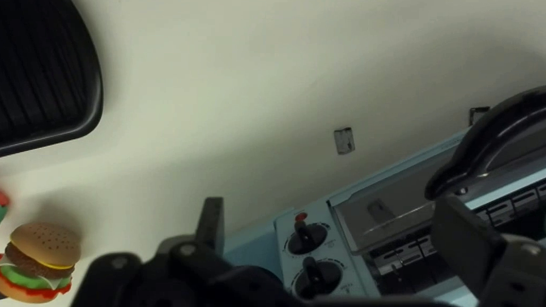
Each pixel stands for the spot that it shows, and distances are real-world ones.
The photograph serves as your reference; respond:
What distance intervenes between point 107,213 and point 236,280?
369mm

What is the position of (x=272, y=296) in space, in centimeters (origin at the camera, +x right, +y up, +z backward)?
(0.0, -3.2, -8.8)

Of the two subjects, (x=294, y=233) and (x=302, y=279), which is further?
(x=294, y=233)

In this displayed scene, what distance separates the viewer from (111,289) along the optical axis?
0.309ft

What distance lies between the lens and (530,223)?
0.346m

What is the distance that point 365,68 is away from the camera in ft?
1.253

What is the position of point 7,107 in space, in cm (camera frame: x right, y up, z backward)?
(-25.8, 4.5, -36.5)

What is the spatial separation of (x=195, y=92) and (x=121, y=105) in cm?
7.5

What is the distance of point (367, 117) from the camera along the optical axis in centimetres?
40.0

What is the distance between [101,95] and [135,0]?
9.1cm

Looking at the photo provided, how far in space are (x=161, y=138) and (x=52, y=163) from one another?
4.66 inches

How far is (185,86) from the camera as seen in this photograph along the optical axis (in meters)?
0.375

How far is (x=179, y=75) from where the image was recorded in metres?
0.371

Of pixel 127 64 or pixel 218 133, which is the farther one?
pixel 218 133

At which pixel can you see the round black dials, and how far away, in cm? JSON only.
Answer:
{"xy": [307, 238], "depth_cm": 32.3}

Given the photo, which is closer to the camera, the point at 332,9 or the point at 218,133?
the point at 332,9

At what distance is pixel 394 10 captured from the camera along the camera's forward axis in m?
0.365

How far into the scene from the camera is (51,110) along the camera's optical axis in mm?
367
